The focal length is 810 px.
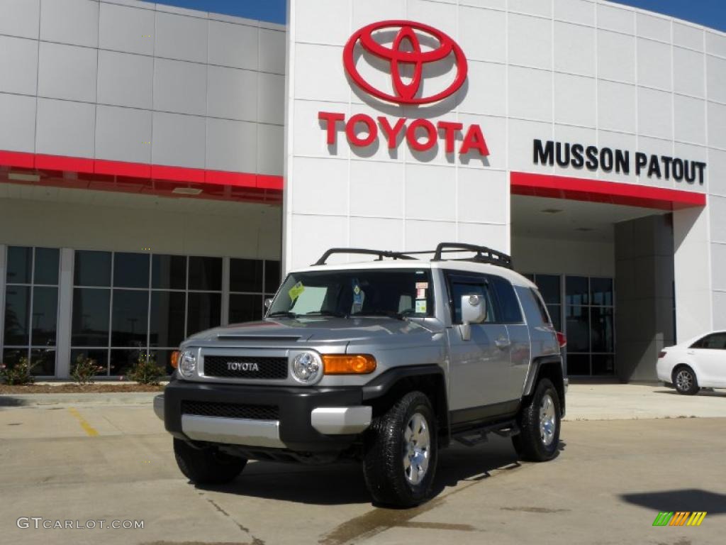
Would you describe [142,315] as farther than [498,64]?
Yes

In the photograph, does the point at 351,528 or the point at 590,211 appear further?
the point at 590,211

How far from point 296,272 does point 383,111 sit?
11.0 meters

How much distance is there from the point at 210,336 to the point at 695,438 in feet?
24.3

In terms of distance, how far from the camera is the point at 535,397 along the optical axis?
8.49m

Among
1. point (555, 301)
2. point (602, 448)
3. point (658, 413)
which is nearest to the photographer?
point (602, 448)

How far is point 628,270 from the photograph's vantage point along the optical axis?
86.9 ft

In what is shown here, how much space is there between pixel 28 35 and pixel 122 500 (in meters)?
14.5

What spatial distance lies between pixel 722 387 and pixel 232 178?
12.3m

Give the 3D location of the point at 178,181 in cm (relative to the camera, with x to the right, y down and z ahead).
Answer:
(-429, -212, 1872)

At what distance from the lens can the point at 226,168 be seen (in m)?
19.1

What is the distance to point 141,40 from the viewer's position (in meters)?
18.7

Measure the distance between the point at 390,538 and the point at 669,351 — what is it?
1611 cm

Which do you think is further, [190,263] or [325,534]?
[190,263]

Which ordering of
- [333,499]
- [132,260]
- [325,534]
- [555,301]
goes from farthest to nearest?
[555,301], [132,260], [333,499], [325,534]

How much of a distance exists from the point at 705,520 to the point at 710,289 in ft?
56.0

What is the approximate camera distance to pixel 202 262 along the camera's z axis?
2403 cm

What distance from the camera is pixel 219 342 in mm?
6383

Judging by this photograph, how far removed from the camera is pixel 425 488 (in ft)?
20.6

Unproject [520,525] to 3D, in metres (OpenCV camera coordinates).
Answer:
(1.12, 1.79, 5.71)

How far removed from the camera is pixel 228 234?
2430cm

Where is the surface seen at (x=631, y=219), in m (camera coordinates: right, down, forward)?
(8.55, -1.68, 25.66)

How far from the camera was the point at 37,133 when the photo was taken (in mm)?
17734
